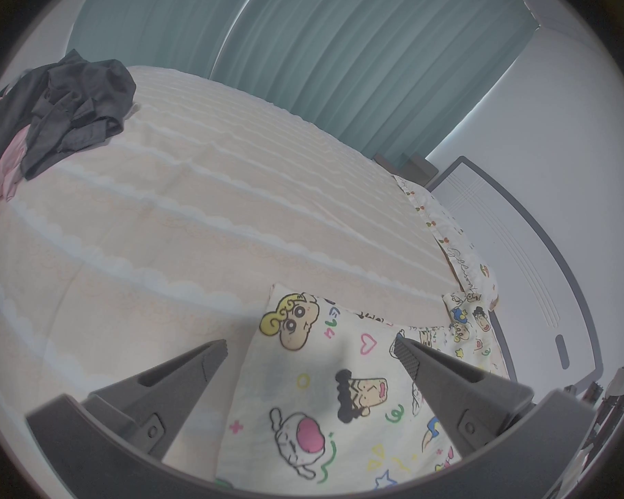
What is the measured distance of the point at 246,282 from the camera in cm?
13.8

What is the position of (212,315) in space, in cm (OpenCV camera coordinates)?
(-6.9, 4.6, 10.8)

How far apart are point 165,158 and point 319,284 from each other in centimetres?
24.4

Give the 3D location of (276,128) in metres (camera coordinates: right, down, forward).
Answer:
(-0.101, -0.352, 0.452)

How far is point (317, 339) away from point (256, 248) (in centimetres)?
9.9

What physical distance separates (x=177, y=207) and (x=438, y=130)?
1742 millimetres

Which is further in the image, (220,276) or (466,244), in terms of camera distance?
(466,244)

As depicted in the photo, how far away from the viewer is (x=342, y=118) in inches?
40.79

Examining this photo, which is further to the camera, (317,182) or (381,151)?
(381,151)

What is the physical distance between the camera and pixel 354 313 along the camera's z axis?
177 mm

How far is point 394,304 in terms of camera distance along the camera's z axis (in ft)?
0.742

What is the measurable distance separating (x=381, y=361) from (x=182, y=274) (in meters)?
0.197

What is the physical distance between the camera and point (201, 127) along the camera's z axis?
0.835ft

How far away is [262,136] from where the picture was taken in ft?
1.162

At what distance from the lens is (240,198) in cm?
19.5

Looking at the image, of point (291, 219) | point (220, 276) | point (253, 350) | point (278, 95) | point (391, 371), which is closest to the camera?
point (253, 350)

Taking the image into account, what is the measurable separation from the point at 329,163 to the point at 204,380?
51.6cm

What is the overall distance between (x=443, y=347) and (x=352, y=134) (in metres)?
1.347

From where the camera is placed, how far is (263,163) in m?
0.274

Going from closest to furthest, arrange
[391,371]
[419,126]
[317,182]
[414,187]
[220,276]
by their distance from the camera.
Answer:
1. [220,276]
2. [391,371]
3. [317,182]
4. [414,187]
5. [419,126]

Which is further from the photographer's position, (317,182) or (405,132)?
(405,132)

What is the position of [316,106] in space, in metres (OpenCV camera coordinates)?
(0.033, -0.929, 0.965)

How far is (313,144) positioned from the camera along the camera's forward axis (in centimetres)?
52.2
